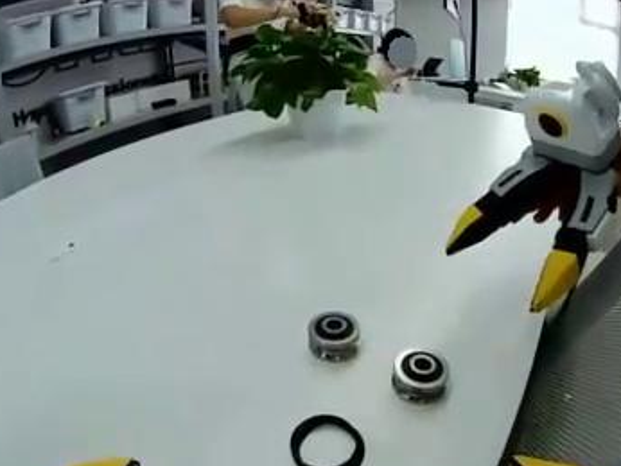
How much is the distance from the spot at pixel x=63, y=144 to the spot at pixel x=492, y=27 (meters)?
5.227 m
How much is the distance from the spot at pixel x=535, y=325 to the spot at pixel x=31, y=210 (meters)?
0.942 m
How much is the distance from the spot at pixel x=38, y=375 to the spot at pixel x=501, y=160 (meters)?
0.917 m
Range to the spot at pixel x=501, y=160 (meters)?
0.791 m
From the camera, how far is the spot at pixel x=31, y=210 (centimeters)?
69.4 cm
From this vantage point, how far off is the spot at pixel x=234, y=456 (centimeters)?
21.3 cm
